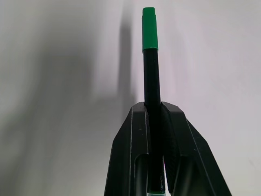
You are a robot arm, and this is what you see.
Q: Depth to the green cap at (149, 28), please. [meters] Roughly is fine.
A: That's 0.10 m.
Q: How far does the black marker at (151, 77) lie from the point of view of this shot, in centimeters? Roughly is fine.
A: Approximately 10 cm.
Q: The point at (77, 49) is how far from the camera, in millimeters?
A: Approximately 147 mm.
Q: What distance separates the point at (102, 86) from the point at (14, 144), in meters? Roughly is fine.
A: Looks like 0.08 m.
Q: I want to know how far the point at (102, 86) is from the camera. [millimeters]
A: 142 mm.
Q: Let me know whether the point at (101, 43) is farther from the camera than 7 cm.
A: yes
